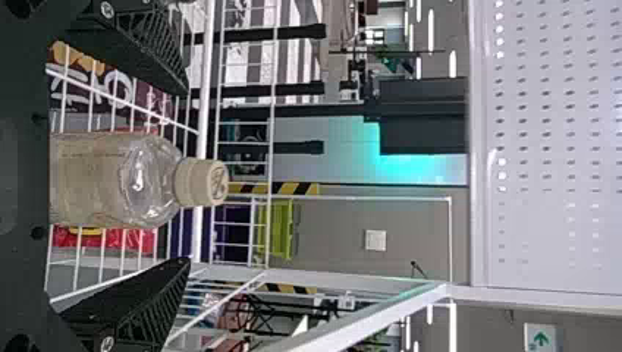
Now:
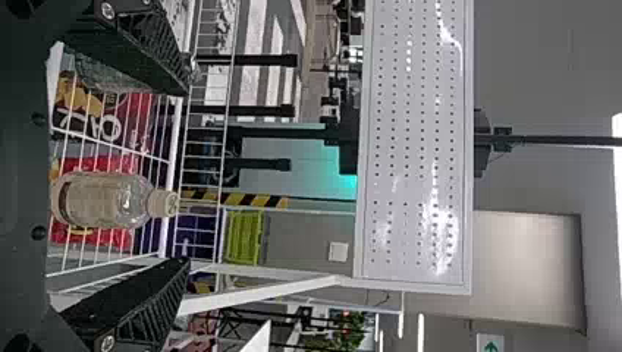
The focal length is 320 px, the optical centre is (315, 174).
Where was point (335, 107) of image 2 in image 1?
[354, 91]
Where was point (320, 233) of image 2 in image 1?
[354, 221]
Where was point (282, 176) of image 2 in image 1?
[313, 160]
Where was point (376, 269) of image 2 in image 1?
[506, 275]
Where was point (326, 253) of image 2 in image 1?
[362, 241]
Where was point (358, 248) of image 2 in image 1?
[477, 244]
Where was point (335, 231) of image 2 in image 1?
[371, 218]
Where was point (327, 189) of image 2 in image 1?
[361, 174]
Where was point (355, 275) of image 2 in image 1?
[475, 282]
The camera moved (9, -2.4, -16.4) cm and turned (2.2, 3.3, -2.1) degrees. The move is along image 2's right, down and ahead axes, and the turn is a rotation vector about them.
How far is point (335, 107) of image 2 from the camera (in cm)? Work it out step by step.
Same point in image 1: (354, 91)
Lens distortion: small
Corrected for the turn = (354, 91) rotated by (-2.2, -3.3, 2.1) degrees = (338, 106)
Parallax in x = 338 - 335 = 3 px, too small to triangulate
Estimated depth ≈ 897.4 cm
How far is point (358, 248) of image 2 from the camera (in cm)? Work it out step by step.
Same point in image 1: (477, 244)
Lens distortion: small
Corrected for the turn = (477, 244) rotated by (-2.2, -3.3, 2.1) degrees = (453, 260)
Parallax in x = 453 - 358 = 95 px
Pixels from centre = 453 - 315 = 138 px
Depth = (focal length * move right - pixels from centre * move ahead) / parallax = (320 * 9 - 138 * (-16.4)) / 95 = (2880 - (-2263.2)) / 95 = 5143.2 / 95 = 54.1 cm
